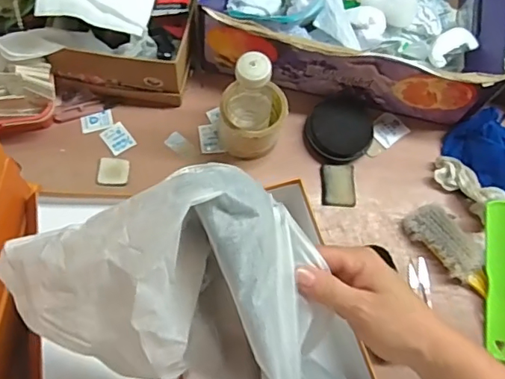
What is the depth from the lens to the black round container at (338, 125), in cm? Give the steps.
Edge pixels: (303, 129), (373, 129)
True size across the view ≈ 10.0 cm
Apparent size = 373 - 303 = 70 px
Focal length ≈ 530 px
Depth = focal length × true size / apparent size = 530 × 10.0 / 70 = 75.7 cm
